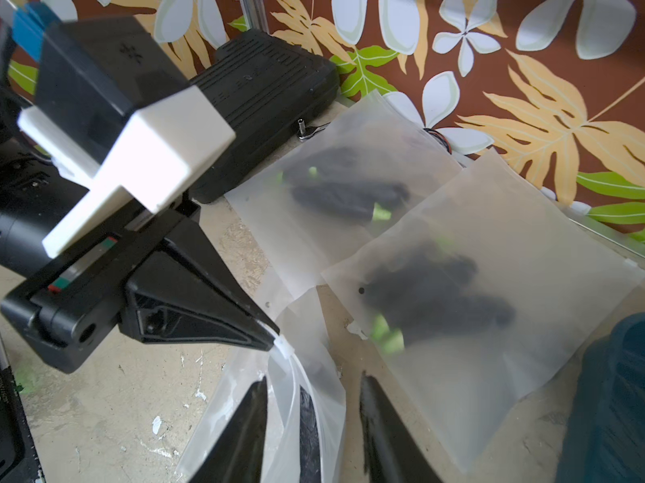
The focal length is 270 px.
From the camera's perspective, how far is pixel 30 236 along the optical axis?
12.2 centimetres

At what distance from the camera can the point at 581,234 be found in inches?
15.90

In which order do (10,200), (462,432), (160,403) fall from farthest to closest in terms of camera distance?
(160,403), (462,432), (10,200)

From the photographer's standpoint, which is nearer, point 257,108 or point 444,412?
point 444,412

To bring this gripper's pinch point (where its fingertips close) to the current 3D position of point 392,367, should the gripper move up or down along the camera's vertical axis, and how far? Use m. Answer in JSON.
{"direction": "down", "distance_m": 0.094}

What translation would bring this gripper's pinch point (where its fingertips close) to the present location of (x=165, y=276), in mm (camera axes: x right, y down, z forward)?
(-70, -35, 29)

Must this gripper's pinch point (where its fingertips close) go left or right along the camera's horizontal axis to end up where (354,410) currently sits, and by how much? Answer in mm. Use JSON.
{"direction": "right", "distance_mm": 40}

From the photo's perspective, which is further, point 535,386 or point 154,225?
point 535,386

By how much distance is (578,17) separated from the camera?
313mm

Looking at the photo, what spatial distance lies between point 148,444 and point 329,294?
28.0cm

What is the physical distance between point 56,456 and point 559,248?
70.5 centimetres

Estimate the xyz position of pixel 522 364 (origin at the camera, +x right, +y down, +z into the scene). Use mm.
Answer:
(234, 135, 331)

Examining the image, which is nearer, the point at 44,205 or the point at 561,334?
the point at 44,205

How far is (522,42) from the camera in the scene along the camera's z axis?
0.36 m

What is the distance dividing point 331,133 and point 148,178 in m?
0.46

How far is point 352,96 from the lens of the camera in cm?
61.6

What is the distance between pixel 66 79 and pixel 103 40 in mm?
14

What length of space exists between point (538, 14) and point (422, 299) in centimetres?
34.5

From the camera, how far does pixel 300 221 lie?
44.5cm

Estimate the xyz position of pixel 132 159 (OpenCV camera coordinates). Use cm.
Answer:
(-5.6, -2.3, 7.7)

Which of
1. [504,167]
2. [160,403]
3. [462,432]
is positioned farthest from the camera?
[504,167]

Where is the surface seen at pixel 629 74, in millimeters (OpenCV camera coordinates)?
(340, -174, 316)

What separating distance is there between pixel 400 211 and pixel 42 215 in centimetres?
38.1

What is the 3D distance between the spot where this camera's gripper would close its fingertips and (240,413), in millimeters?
29

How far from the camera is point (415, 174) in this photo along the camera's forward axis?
439 millimetres

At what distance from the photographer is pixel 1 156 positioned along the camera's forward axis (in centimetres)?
12.3

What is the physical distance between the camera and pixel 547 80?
1.205 feet
